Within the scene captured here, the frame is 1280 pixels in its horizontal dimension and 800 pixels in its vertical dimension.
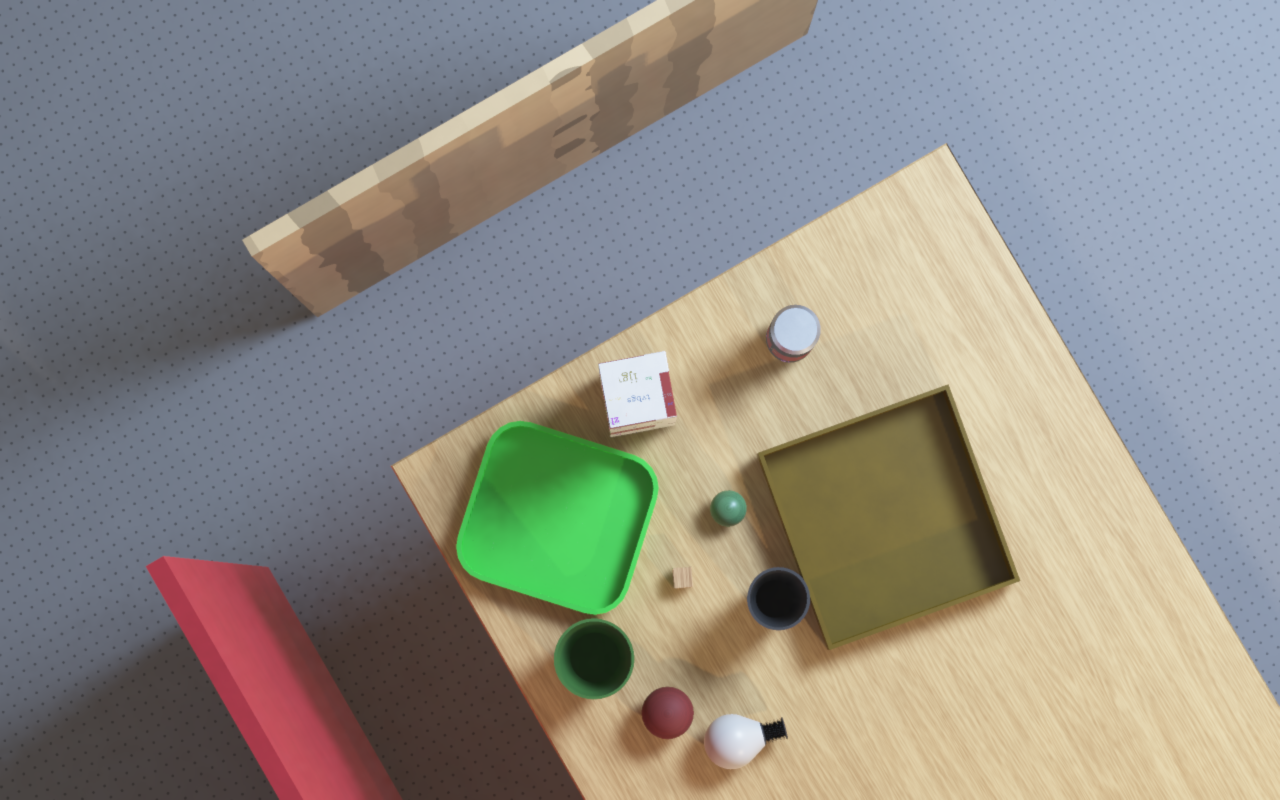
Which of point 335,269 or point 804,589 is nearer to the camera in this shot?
point 804,589

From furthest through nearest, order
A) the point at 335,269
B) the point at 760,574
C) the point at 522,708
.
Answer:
the point at 522,708 > the point at 335,269 > the point at 760,574

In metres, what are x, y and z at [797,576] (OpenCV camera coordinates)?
(0.167, 0.187, 3.807)

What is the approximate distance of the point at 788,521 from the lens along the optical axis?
3.913m

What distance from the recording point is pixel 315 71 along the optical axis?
4.603m

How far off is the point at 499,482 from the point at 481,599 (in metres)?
0.129

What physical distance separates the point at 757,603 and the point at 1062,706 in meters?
0.350

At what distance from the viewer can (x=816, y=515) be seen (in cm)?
391.4

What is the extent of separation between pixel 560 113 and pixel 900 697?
75.8 centimetres

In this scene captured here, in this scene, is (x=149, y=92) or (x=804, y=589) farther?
(x=149, y=92)

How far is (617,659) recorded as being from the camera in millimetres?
3903

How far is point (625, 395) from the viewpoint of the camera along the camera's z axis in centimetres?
373.2

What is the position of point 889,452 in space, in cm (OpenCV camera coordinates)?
(27.2, 5.7, 391.8)

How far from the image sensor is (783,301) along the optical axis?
3930 millimetres

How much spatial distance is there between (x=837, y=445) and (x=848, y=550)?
115 millimetres

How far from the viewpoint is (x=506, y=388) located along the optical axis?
458.1cm

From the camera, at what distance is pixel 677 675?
390.7 cm
